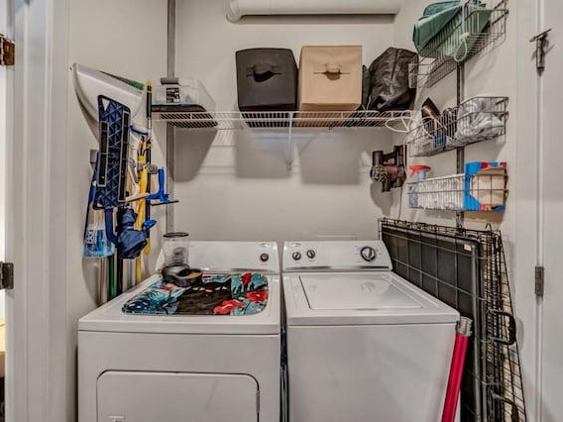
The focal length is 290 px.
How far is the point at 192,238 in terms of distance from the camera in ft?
7.23

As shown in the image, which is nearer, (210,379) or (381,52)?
(210,379)

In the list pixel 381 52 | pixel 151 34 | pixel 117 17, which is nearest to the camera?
pixel 117 17

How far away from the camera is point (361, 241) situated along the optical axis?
198 cm

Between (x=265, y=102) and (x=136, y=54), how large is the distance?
78cm

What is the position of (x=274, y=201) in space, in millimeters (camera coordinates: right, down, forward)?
(-58, -72, 2199)

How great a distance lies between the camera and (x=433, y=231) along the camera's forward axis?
1.49 m

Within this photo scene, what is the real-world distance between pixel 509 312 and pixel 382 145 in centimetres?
142

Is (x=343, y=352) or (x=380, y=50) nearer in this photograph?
(x=343, y=352)

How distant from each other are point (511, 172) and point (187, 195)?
6.33 ft

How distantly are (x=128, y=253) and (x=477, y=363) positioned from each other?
1.55 m

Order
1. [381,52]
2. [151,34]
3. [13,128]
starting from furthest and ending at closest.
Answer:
1. [381,52]
2. [151,34]
3. [13,128]

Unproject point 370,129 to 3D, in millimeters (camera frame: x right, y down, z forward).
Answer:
(665, -615, 2185)

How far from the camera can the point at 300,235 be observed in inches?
86.7

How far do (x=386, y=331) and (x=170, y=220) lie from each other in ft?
5.39

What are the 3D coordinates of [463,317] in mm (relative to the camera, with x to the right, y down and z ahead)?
(733, 429, 1176)

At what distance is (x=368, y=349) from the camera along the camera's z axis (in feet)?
3.76

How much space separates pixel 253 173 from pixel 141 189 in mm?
850

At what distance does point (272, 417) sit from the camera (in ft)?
3.61

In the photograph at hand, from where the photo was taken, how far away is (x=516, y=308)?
1.08 metres

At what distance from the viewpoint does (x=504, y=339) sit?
1090 millimetres

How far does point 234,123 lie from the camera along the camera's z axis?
2148 millimetres

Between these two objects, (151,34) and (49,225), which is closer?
(49,225)
